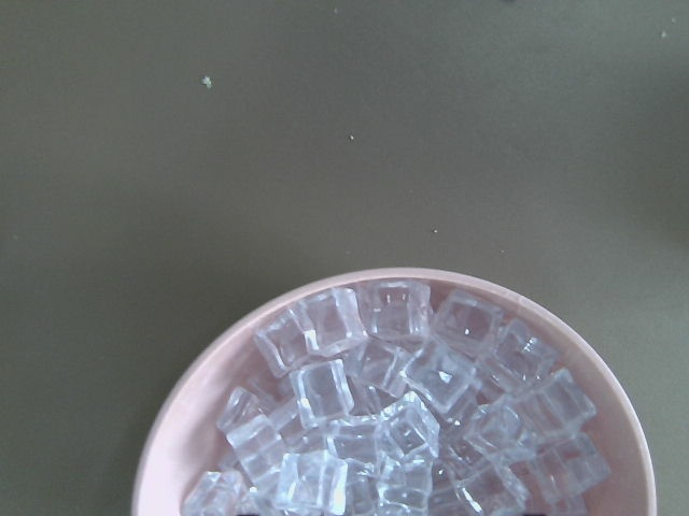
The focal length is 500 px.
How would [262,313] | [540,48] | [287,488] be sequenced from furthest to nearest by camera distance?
[540,48] → [287,488] → [262,313]

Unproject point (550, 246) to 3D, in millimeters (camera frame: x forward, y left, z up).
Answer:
(281, -116, 6)

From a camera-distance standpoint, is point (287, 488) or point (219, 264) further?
point (219, 264)

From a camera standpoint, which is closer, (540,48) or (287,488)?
(287,488)

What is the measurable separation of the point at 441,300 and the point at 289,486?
101mm

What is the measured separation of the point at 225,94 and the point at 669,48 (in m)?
0.25

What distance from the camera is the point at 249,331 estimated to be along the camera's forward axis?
214mm

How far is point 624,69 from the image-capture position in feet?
0.90

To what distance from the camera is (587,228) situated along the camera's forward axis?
281mm

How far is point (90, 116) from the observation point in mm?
271

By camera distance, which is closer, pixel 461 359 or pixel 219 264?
pixel 461 359

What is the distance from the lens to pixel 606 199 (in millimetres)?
280

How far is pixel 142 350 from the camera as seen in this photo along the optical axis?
28.1 centimetres

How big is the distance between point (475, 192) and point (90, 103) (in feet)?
0.71

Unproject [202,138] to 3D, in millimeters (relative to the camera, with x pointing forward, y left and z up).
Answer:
(273, 78, 65)

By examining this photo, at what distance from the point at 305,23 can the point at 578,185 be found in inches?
6.91

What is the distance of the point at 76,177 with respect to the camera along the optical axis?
27.3 centimetres

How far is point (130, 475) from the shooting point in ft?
0.94

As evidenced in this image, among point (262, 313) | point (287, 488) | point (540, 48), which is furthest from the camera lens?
point (540, 48)

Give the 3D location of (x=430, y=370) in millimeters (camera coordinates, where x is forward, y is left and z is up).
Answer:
(208, -35, -48)

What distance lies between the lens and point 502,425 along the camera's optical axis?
21.6cm

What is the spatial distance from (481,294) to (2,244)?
0.26 m

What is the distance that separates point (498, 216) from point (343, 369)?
0.420 feet
